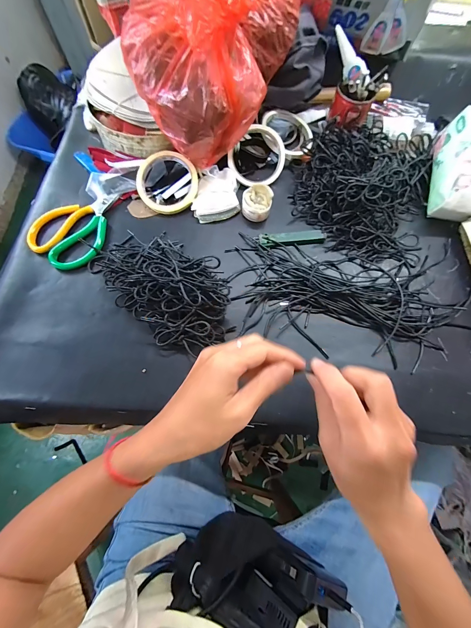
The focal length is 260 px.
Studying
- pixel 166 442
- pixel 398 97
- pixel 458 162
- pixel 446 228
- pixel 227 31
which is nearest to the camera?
pixel 166 442

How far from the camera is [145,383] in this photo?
323mm

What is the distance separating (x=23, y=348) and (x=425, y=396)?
1.653ft

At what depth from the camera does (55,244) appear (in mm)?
380

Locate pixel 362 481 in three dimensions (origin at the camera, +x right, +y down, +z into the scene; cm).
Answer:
(9.0, 11.8, 18.5)

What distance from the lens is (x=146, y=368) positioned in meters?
0.328

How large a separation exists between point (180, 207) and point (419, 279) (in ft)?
1.229

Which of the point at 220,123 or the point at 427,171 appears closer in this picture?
the point at 220,123

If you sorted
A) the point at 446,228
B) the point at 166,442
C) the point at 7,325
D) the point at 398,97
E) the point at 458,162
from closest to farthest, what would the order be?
the point at 166,442 → the point at 7,325 → the point at 458,162 → the point at 446,228 → the point at 398,97

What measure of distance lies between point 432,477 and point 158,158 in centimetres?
61.8

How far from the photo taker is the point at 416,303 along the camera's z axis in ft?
1.193

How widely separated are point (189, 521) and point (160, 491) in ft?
0.187

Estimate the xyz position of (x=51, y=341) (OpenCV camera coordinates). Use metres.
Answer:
(-0.235, 0.035, 0.335)

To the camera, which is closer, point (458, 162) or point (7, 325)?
point (7, 325)

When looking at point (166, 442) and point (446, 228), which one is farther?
point (446, 228)

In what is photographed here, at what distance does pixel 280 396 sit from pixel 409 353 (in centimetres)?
18.4

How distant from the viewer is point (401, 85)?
0.487 meters

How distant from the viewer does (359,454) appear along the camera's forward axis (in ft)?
0.589

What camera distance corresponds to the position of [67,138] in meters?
0.475

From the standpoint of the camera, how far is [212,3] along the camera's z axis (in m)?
0.278

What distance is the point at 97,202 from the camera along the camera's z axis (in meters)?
0.403

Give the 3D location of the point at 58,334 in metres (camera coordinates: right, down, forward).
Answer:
(-0.228, 0.026, 0.338)

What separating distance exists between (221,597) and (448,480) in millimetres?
342
